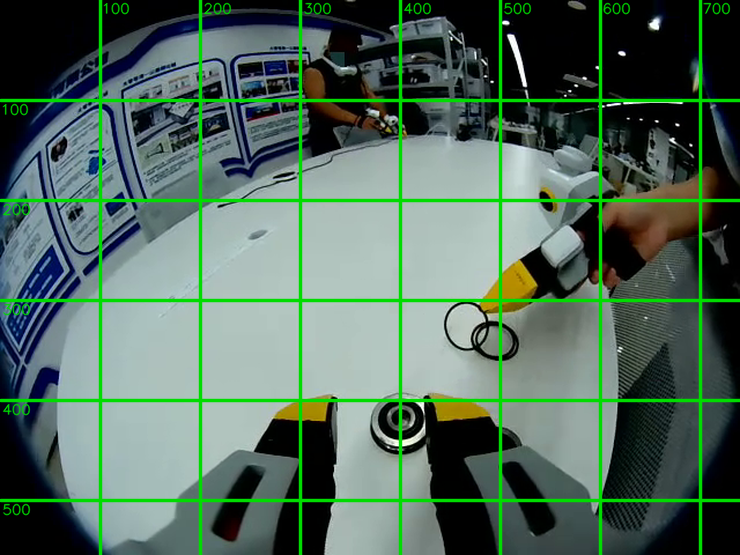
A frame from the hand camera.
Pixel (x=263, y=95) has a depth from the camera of 158.4cm.
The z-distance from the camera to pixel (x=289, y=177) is 78.6cm.
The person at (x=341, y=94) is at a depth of 116.4cm.
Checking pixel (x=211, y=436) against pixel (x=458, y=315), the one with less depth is pixel (x=211, y=436).
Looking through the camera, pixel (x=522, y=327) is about 21.5cm away.
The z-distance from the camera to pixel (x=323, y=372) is 20.5cm.
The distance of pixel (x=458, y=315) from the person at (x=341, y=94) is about 154.1cm.
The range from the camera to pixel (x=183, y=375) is 20.3cm.
